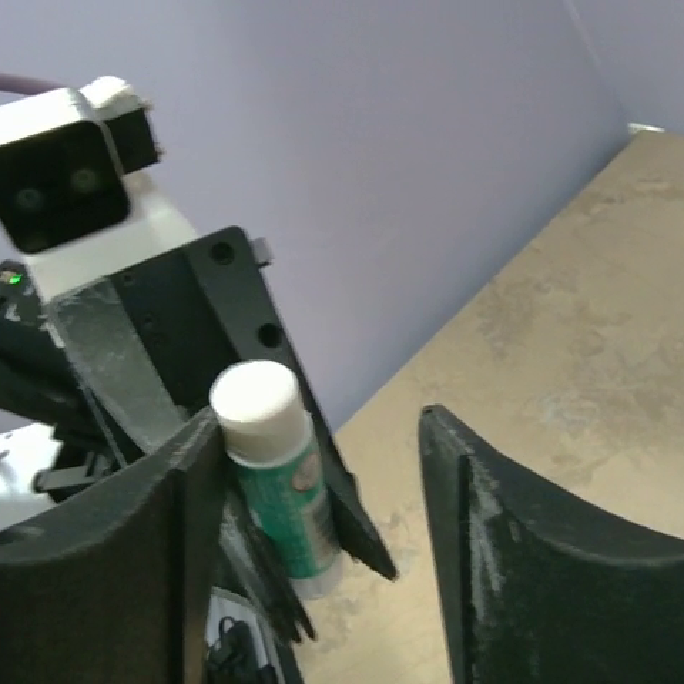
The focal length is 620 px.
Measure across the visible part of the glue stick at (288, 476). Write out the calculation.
Physical size: about 1.8 cm
Edges: (244, 492), (320, 466)
Size in pixels = sqrt((320 - 244)^2 + (492 - 466)^2) = 80 px
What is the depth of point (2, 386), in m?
0.277
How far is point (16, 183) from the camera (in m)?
0.192
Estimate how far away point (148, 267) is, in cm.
20.8
